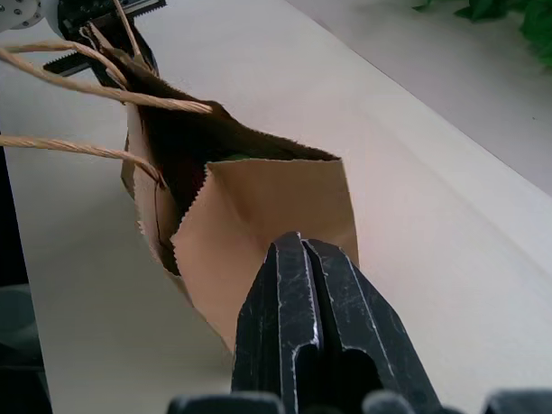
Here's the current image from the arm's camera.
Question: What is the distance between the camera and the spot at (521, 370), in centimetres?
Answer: 19.5 centimetres

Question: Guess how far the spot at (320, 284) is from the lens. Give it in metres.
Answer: 0.070 metres

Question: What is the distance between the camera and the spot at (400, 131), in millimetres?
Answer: 303 millimetres

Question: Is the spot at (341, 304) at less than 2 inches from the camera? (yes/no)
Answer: No

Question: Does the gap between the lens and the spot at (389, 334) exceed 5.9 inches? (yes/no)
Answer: No

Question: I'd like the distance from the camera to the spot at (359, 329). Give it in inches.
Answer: 2.4 inches

